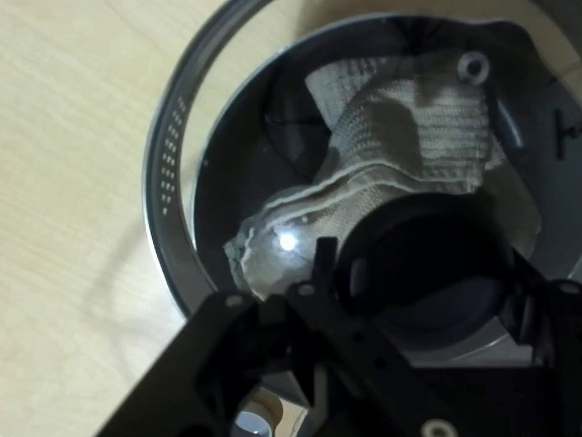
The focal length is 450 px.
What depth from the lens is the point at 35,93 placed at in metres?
0.321

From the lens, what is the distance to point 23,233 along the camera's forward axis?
354 millimetres

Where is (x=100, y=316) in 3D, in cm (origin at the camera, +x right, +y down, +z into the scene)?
(-14.6, 7.6, 36.5)

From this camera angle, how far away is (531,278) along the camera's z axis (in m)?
0.129

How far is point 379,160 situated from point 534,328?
104mm

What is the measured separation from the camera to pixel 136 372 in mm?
376

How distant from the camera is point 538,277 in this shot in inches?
5.07

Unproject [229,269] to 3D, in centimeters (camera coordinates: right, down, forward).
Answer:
(-3.1, 2.6, 23.3)

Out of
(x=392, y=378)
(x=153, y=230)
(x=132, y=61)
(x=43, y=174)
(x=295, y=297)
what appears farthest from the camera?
(x=43, y=174)

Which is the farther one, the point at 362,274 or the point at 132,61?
the point at 132,61

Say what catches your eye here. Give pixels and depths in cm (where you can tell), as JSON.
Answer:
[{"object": "dark knob", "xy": [420, 269], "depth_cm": 12.9}, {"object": "whitish cloth", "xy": [401, 132]}]

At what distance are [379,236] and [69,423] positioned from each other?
1.254ft

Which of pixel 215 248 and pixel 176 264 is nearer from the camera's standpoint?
pixel 176 264

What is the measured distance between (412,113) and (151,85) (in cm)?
17.6

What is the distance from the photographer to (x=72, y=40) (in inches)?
12.14

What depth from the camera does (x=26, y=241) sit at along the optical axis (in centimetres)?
35.5

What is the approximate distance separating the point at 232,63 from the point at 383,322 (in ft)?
0.717

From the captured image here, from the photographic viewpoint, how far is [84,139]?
1.068 feet
